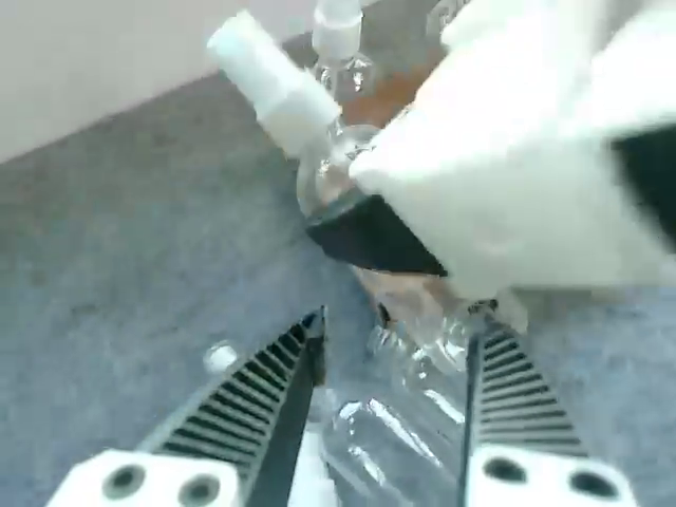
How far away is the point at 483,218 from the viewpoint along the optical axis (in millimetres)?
86

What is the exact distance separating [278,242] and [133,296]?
9.8cm

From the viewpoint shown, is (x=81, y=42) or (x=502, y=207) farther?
(x=81, y=42)

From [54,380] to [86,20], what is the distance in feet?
0.890

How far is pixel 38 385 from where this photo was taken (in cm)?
27.9

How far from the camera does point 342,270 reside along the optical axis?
0.288m

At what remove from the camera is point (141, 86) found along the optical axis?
41.8cm

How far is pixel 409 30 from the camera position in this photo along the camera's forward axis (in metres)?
0.414

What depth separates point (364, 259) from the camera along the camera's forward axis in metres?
0.118

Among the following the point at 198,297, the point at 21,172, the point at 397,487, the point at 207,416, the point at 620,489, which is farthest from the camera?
the point at 21,172

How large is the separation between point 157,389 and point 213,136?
205 mm

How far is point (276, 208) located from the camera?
0.326 meters

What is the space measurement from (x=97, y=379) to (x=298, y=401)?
0.212 metres

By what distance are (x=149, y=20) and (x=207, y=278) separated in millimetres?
232

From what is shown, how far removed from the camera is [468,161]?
80 mm

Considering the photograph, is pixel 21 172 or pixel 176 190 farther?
pixel 21 172

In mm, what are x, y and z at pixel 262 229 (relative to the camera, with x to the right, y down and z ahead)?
(-51, -16, 318)

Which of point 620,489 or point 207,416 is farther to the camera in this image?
point 207,416

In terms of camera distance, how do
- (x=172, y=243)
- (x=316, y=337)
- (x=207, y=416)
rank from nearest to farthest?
(x=207, y=416) → (x=316, y=337) → (x=172, y=243)

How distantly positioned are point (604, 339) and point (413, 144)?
20.0 centimetres

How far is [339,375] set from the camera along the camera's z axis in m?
0.251

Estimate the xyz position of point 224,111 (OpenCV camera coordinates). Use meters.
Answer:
(-0.095, -0.118, 0.399)

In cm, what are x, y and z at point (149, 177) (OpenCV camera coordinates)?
(-14.5, -5.8, 36.7)
